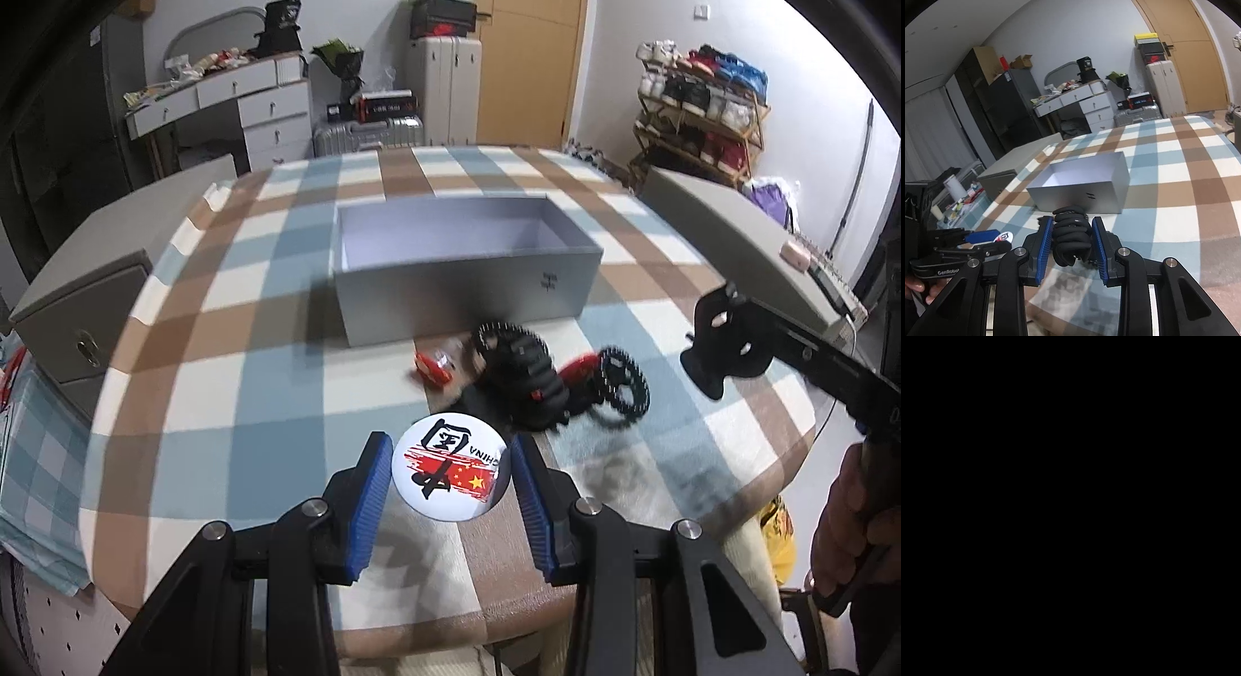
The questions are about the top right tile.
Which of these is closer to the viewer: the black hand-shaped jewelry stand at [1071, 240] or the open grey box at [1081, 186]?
the black hand-shaped jewelry stand
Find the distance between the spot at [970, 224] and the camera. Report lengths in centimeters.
74.9 cm
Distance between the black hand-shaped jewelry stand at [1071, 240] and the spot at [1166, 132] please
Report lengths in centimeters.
46.5 cm
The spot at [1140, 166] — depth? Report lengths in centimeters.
32.9 cm
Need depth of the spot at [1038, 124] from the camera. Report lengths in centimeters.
211.2 cm
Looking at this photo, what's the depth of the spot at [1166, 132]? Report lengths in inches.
16.8 in
